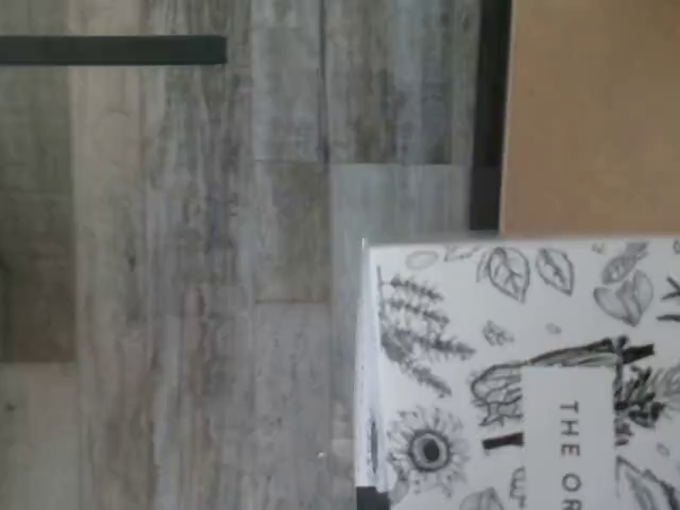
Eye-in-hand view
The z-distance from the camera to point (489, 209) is 0.442 meters.
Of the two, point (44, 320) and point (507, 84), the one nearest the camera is point (507, 84).
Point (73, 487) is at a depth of 0.451 meters.
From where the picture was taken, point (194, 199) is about 0.434 meters away.
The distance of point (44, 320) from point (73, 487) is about 0.119 meters.
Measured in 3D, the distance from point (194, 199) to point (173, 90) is 0.072 meters.
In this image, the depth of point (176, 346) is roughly 0.445 meters.
